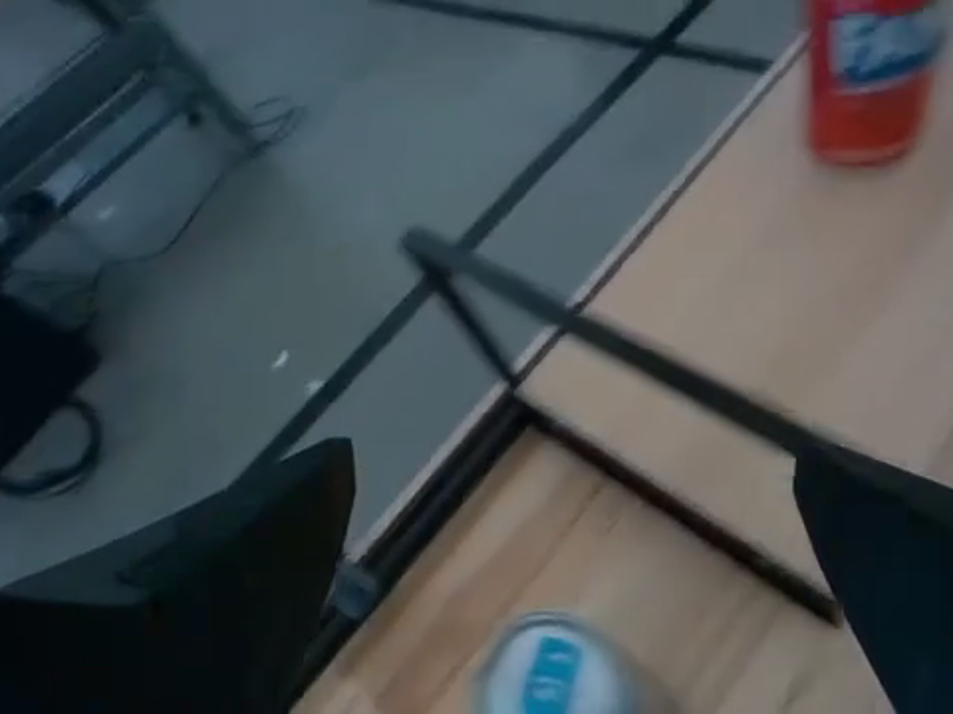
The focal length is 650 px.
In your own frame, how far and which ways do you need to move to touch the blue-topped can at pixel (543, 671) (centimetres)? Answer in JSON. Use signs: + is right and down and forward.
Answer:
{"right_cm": -0.6, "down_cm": 10.4, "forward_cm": 5.9}
